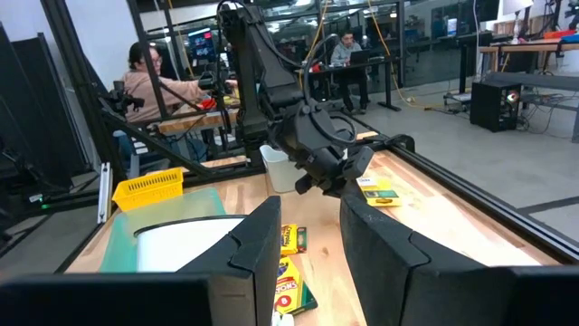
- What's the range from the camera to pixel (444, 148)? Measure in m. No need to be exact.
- I'd estimate 2.90m.
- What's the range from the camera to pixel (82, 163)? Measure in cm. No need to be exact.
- Estimated at 355cm.
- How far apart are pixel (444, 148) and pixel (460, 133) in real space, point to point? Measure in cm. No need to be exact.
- Around 49cm, point to point.
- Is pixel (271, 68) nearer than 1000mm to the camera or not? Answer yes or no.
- yes
